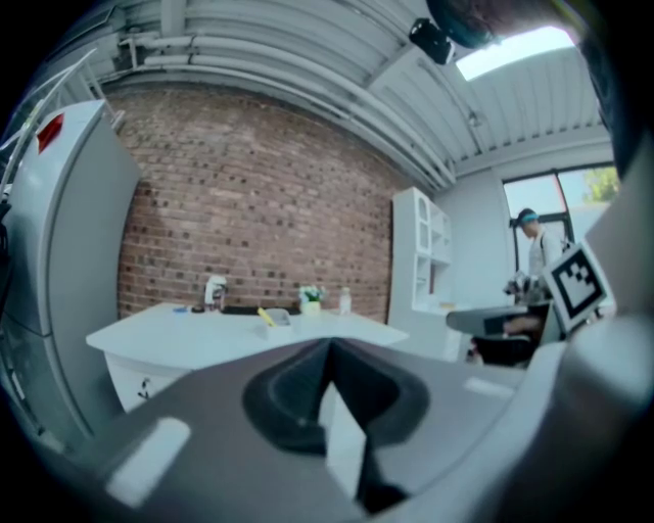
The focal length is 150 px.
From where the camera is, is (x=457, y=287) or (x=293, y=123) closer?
(x=293, y=123)

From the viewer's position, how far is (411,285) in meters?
1.222

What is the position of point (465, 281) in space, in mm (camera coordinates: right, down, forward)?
(1850, 279, 1647)

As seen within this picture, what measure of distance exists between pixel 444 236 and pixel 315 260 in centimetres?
164.4

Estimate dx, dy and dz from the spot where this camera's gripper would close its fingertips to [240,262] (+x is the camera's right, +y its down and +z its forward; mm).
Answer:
(-525, -46, 735)

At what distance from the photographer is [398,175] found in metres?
1.702

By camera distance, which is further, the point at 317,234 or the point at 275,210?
the point at 317,234

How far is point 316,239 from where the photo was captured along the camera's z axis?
109.9 cm

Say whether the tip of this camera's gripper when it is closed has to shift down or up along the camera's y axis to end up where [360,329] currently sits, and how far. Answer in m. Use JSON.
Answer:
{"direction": "down", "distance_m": 0.276}

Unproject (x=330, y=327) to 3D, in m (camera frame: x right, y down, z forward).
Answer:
(0.015, 0.318, 0.698)

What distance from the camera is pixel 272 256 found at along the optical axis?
0.941 metres

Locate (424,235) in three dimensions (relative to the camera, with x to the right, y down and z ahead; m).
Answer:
(0.958, -0.250, 1.363)

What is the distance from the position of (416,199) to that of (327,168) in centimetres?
87.4

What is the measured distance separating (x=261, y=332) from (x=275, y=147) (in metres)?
1.205

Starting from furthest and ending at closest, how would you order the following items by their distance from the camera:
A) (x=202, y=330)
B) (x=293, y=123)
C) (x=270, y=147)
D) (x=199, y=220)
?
1. (x=293, y=123)
2. (x=270, y=147)
3. (x=199, y=220)
4. (x=202, y=330)

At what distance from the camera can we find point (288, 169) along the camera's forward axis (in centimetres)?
100.7

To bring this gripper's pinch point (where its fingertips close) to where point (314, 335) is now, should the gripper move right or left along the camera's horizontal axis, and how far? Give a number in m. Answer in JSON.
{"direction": "left", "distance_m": 0.061}

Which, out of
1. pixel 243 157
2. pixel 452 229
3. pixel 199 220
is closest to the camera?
pixel 199 220

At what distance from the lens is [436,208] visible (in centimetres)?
154.0

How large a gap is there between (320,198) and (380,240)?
2.324ft

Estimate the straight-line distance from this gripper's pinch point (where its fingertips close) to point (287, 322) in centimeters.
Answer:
51.3

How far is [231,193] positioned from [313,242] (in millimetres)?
630

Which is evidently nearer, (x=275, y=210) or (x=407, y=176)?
(x=275, y=210)

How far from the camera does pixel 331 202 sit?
1.178m

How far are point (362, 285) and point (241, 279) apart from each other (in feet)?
3.071

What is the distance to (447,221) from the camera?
1.738m

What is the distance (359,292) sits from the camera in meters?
1.278
